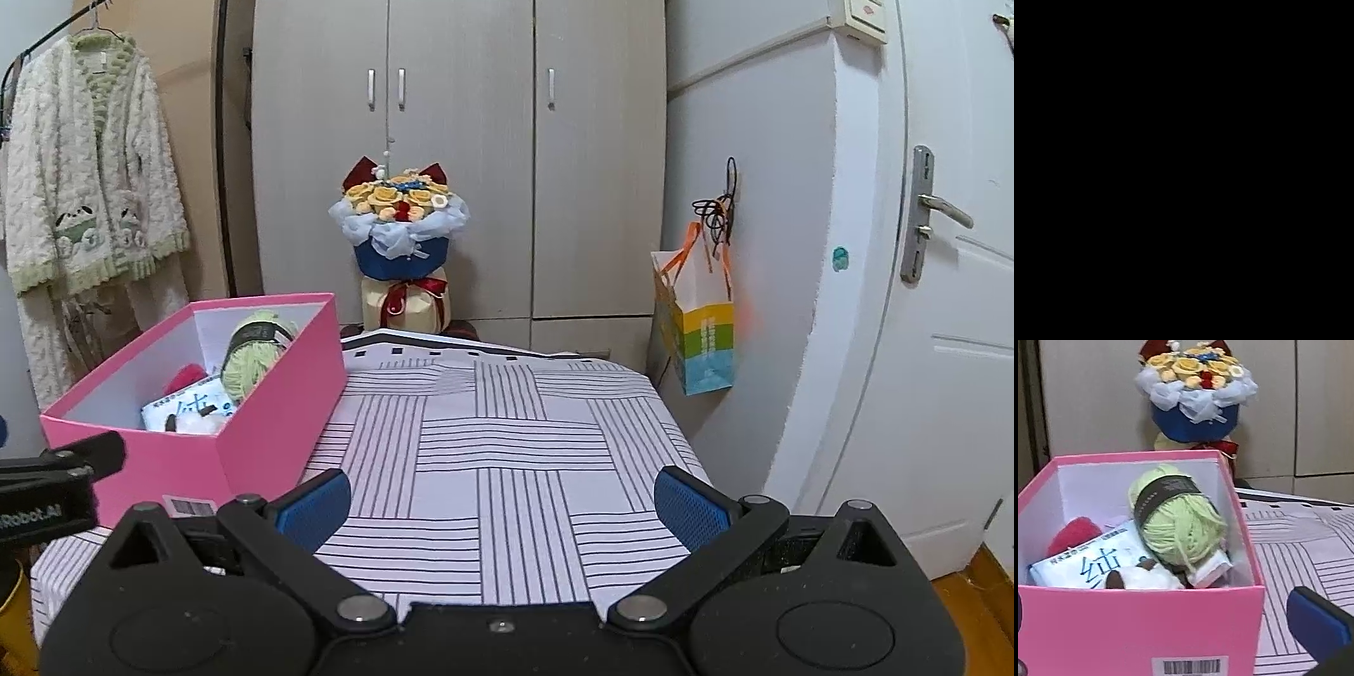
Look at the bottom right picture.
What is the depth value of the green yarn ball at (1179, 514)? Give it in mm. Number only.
383

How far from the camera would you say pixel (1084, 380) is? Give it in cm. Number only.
108.3

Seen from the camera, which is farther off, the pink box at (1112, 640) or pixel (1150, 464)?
pixel (1150, 464)

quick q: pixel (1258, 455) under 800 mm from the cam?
no

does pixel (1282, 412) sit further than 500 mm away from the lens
yes

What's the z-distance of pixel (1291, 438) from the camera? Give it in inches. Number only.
47.2

